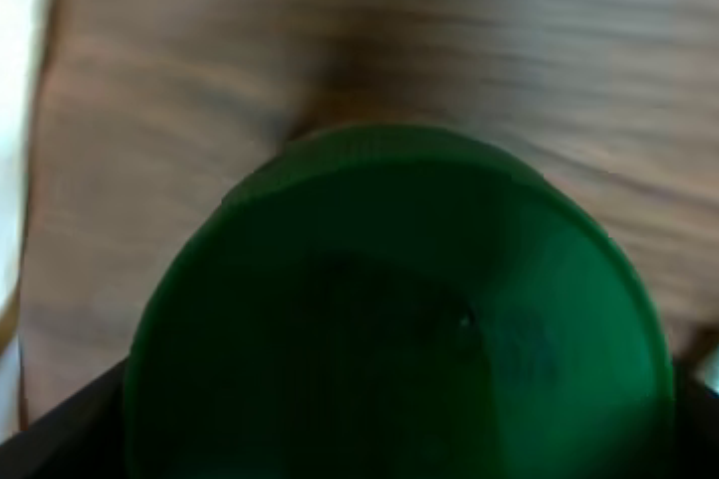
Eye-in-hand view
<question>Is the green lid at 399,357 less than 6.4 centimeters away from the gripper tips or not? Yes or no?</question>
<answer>Yes.</answer>
